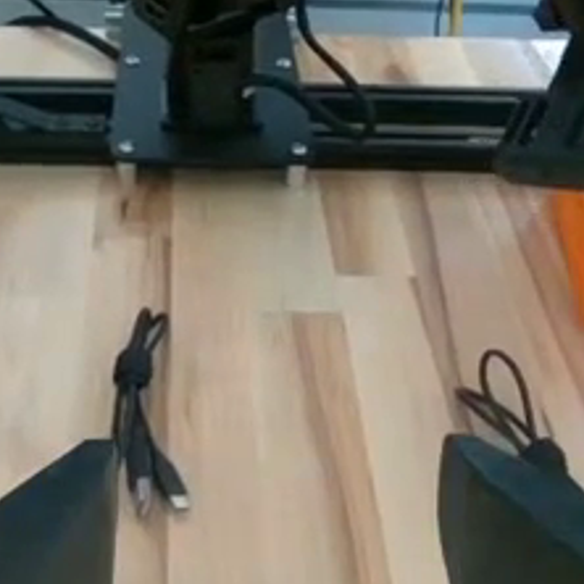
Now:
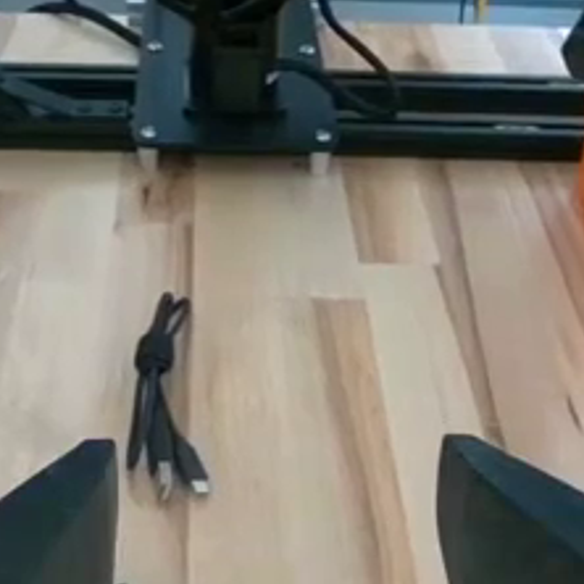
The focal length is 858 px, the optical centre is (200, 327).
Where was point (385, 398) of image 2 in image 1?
[361, 410]
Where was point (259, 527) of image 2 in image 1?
[237, 541]
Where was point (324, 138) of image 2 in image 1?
[301, 151]
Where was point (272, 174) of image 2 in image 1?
[249, 188]
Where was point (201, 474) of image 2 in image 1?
[180, 490]
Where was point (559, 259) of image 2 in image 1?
[531, 270]
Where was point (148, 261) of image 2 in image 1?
[126, 276]
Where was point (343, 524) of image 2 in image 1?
[320, 537]
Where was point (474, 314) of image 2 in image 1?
[449, 326]
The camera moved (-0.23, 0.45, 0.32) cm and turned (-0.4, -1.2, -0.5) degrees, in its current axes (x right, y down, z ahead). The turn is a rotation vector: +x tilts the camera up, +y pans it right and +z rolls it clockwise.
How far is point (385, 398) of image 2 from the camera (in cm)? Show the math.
Same point in image 1: (361, 410)
Lens distortion: small
Without the rotation = (361, 410) rotated by (0.4, 1.2, 0.5) degrees = (379, 406)
Parallax in y = 406 - 398 = 8 px, too small to triangulate
Estimated depth ~ 41.2 cm
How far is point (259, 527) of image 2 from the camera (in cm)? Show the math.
Same point in image 1: (237, 541)
Lens distortion: small
Without the rotation = (237, 541) rotated by (0.4, 1.2, 0.5) degrees = (253, 535)
Parallax in y = 535 - 527 = 8 px, too small to triangulate
Estimated depth ~ 36.2 cm
